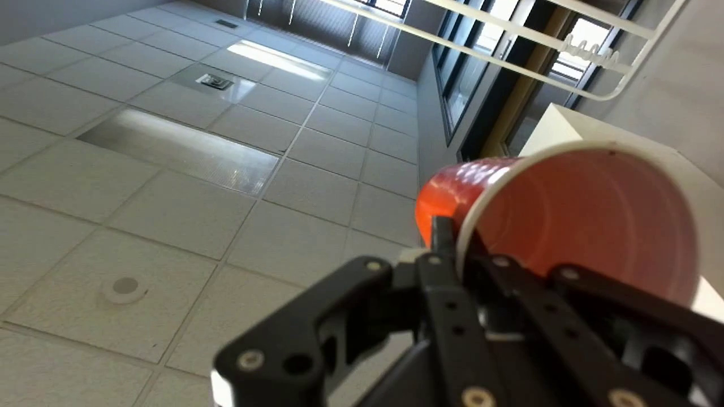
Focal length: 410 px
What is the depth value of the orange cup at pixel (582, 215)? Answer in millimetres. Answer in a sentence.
The camera is separated from the orange cup at pixel (582, 215) by 185mm.
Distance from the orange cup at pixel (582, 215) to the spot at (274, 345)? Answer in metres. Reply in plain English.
Straight-line distance, the spot at (274, 345) to the orange cup at pixel (582, 215): 0.152m.
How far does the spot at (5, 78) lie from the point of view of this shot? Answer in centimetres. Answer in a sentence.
From the viewpoint of this photo, the spot at (5, 78) is 243.7cm away.
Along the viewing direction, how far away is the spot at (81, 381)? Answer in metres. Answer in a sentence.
Looking through the camera, the spot at (81, 381) is about 1.333m away.
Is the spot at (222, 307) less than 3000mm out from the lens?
yes
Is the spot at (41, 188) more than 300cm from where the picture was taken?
no
